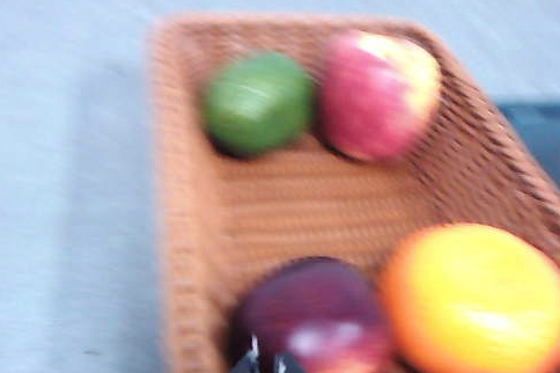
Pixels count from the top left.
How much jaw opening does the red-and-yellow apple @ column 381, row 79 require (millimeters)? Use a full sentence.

Measured across, the red-and-yellow apple @ column 381, row 79 comes to 71 mm.

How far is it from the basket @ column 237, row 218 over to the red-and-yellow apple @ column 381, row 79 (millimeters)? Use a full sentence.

Measured in 3D, the distance from the basket @ column 237, row 218 to the red-and-yellow apple @ column 381, row 79 is 115 mm.

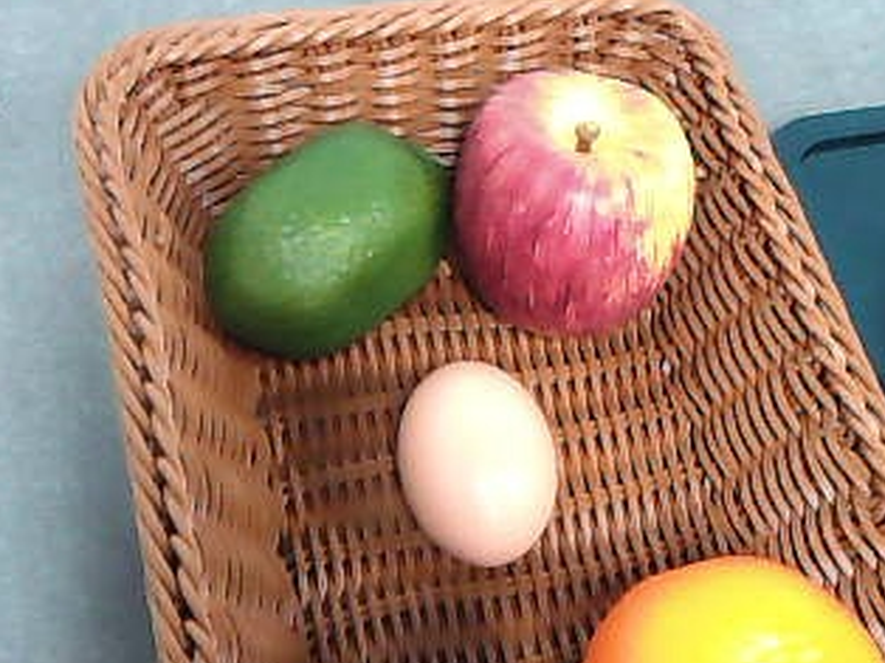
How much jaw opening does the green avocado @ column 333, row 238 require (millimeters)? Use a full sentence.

Measured across, the green avocado @ column 333, row 238 comes to 52 mm.

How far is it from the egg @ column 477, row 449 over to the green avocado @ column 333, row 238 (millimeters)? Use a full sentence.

Measured in 3D, the distance from the egg @ column 477, row 449 to the green avocado @ column 333, row 238 is 71 mm.

